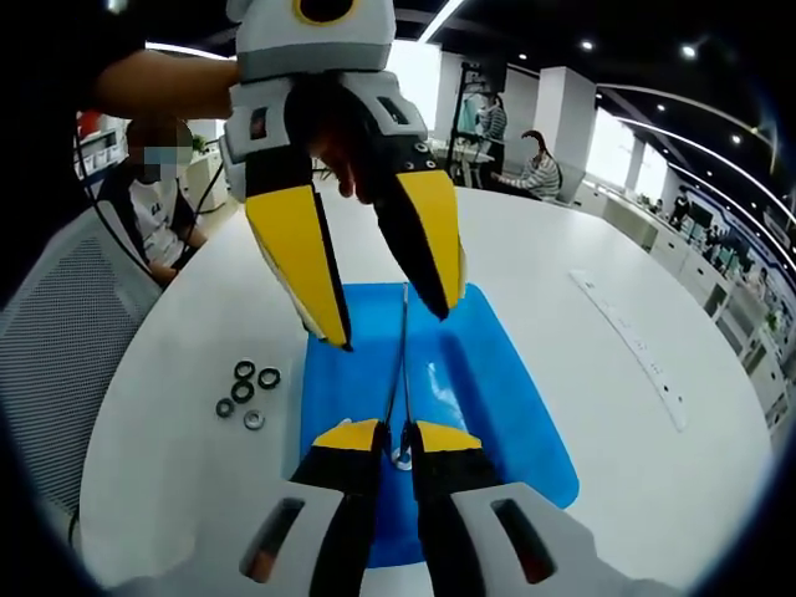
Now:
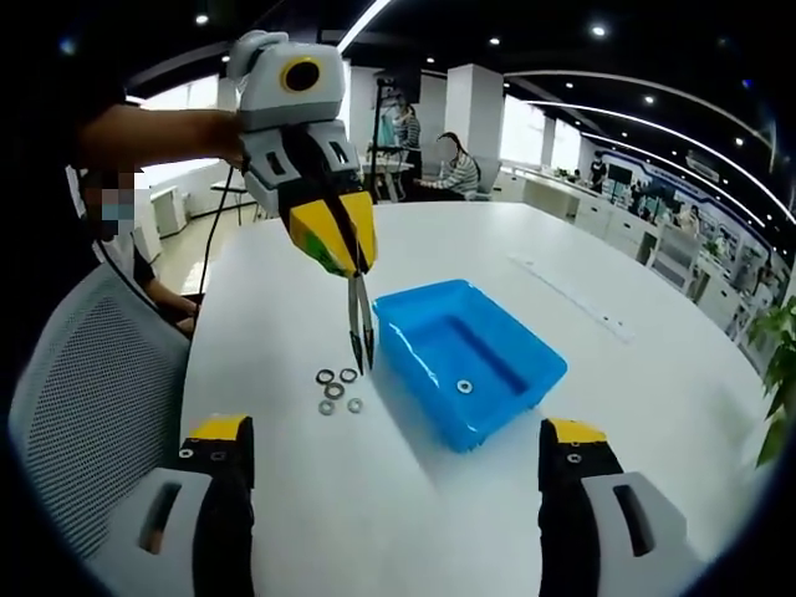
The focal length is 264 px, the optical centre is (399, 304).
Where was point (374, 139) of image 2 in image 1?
[455, 123]
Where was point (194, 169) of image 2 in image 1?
hidden
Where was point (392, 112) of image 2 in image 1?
[476, 99]
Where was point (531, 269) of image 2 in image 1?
[591, 293]
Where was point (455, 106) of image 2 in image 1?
[545, 108]
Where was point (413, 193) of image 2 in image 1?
[489, 186]
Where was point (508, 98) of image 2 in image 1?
[599, 111]
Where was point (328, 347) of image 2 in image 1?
[271, 334]
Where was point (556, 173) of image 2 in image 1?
[639, 199]
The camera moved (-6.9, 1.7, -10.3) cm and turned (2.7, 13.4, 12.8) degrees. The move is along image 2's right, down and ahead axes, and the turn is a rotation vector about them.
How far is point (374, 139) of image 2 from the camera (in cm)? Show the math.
In image 1: (455, 123)
Lens distortion: too large to triangulate
Depth ≈ 164.0 cm
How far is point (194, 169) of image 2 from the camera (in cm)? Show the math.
In image 1: hidden, so can't triangulate
Depth ≈ 278.9 cm
